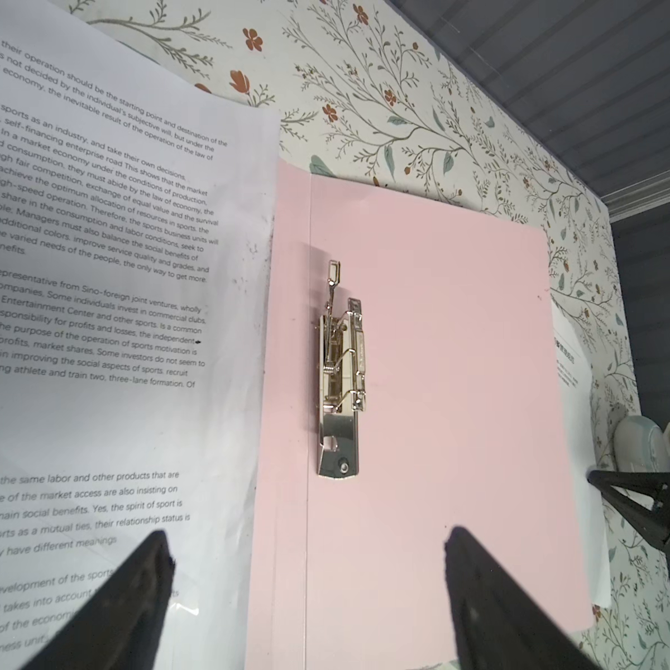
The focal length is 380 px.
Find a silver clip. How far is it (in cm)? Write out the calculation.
Location: (341, 340)
Opposite edges: (318, 369), (365, 369)
Apparent size = 365 − 318 = 47 px
Physical size ≈ 3.1 cm
Depth = focal length × physical size / apparent size = 380 × 3.1 / 47 = 25.1 cm
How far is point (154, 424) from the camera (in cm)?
19.2
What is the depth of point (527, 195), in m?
0.51
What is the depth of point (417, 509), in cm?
28.2
